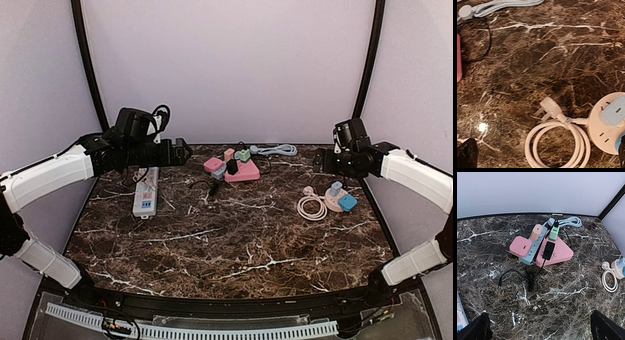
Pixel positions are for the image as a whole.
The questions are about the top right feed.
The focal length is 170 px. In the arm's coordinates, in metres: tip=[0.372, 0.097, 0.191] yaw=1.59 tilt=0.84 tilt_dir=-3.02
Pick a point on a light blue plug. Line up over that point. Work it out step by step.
Light blue plug: at (617, 110)
Spot straight below the gripper: (561, 136)
Gap right in the picture: about 0.079 m
Gap up in the picture: about 0.032 m
Picture right, in the arm's axes = (cos(yaw), sin(yaw)) = (cos(1.59), sin(1.59)) = (-0.019, 1.000)
Picture up, in the arm's axes = (-sin(yaw), cos(yaw)) = (-1.000, -0.019)
Move = gap right * picture right + gap up * picture up = 0.079 * (-0.019, 1.000) + 0.032 * (-1.000, -0.019) = (-0.034, 0.078) m
Target = tip + move = (0.372, 0.097) + (-0.034, 0.078) = (0.338, 0.175) m
Distance to move = sqrt((-0.034)^2 + 0.078^2) = 0.085 m
Already lined up (within 0.02 m)? 0.085 >= 0.02, so no
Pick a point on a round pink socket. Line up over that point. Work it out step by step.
Round pink socket: at (610, 130)
Spot straight below the gripper: (561, 136)
Gap right in the picture: about 0.077 m
Gap up in the picture: about 0.006 m
Picture right, in the arm's axes = (cos(yaw), sin(yaw)) = (cos(1.59), sin(1.59)) = (-0.019, 1.000)
Picture up, in the arm's axes = (-sin(yaw), cos(yaw)) = (-1.000, -0.019)
Move = gap right * picture right + gap up * picture up = 0.077 * (-0.019, 1.000) + 0.006 * (-1.000, -0.019) = (-0.007, 0.077) m
Target = tip + move = (0.372, 0.097) + (-0.007, 0.077) = (0.365, 0.174) m
Distance to move = sqrt((-0.007)^2 + 0.077^2) = 0.077 m
Already lined up (within 0.02 m)? 0.077 >= 0.02, so no
